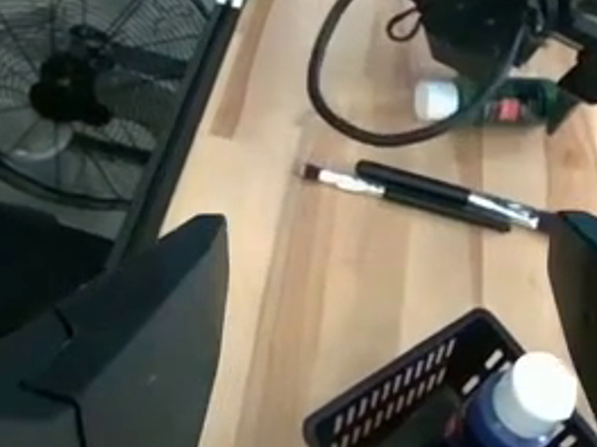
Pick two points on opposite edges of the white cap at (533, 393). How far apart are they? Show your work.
Actual size: about 2.5 cm
Endpoints: (510, 370), (560, 420)
Size in pixels = sqrt((560 - 510)^2 + (420 - 370)^2) = 71 px
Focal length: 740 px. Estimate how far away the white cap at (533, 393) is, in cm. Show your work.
Depth = focal length * actual size / size in pixels = 740 * 2.5 / 71 = 26.1 cm
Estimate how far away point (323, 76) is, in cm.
52.1
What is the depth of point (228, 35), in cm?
53.0
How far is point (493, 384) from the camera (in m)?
0.295
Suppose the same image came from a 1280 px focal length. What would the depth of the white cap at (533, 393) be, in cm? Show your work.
Depth = focal length * actual size / size in pixels = 1280 * 2.5 / 71 = 45.1 cm
